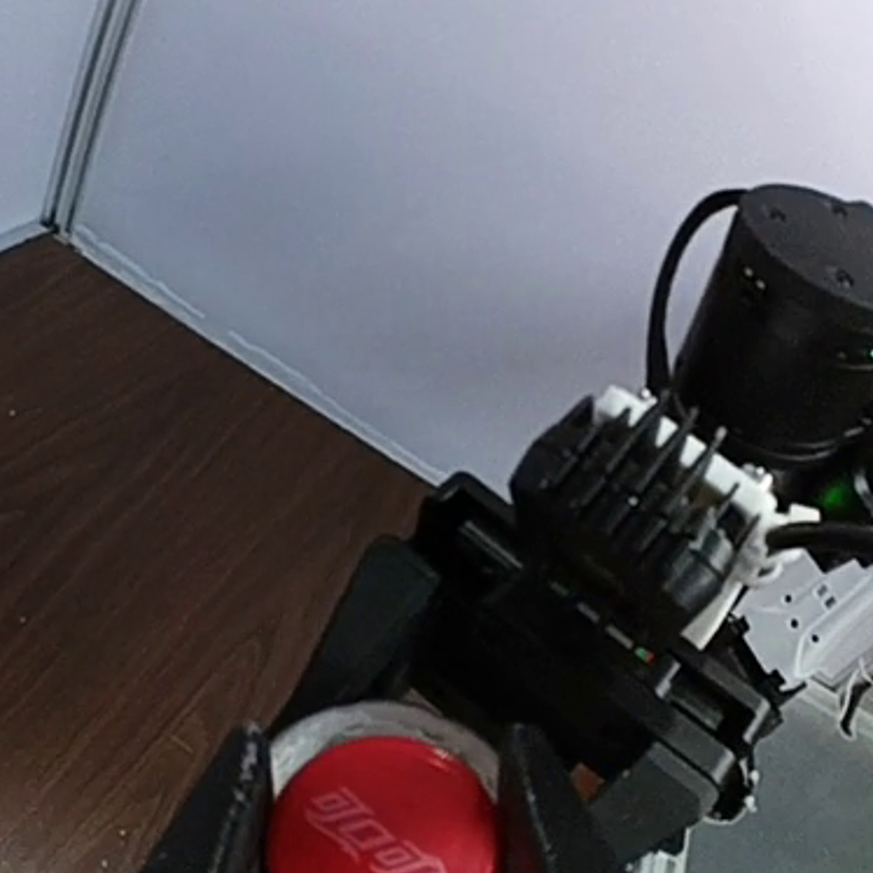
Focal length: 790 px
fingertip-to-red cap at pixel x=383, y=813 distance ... 14mm
